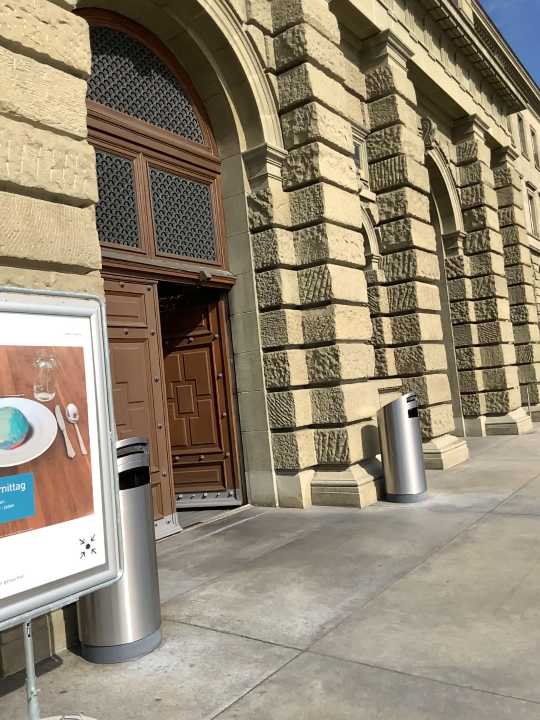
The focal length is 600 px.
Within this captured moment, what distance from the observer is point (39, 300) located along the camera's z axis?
9.04 feet

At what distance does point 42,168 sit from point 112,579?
2811 millimetres

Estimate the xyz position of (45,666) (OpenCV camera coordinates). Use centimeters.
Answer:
(-125, 176, 334)

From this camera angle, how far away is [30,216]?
4055mm

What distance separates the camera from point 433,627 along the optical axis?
3.50 meters

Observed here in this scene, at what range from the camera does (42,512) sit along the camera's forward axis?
8.64 feet

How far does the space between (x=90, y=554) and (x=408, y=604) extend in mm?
2121

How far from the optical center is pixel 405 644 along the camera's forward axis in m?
3.35

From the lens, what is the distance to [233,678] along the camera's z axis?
3.07 meters

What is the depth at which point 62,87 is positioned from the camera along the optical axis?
14.5ft

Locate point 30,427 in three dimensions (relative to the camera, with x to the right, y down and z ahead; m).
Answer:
(-1.04, 0.33, 2.60)

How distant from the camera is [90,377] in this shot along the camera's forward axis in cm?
288

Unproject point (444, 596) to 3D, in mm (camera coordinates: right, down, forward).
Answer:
(1136, 1579, 3861)

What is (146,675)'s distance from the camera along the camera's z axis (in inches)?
124
